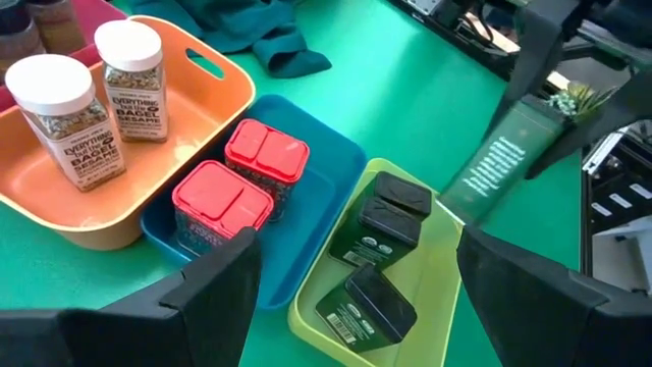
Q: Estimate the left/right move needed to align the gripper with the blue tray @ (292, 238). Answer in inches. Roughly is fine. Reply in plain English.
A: To line the gripper up with the blue tray @ (292, 238), it needs to move 2 in left.
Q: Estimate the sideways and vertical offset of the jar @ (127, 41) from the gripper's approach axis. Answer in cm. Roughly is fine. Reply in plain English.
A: The sideways and vertical offset from the gripper's axis to the jar @ (127, 41) is 17 cm left and 8 cm up.
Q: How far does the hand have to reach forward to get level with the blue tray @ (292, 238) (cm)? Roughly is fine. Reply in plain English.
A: Along the tool axis, the blue tray @ (292, 238) sits beyond the tool tip by 21 cm.
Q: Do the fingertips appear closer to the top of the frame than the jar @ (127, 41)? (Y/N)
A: N.
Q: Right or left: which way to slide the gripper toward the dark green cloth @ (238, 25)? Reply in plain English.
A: Measured against the claw, the dark green cloth @ (238, 25) lies left.
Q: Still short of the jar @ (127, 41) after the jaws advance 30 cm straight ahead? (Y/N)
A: N.
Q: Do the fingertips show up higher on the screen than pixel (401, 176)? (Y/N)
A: N.
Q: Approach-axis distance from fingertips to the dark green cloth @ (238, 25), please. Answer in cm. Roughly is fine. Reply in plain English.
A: In the gripper's forward direction, the gap from the tips to the dark green cloth @ (238, 25) measures 39 cm.
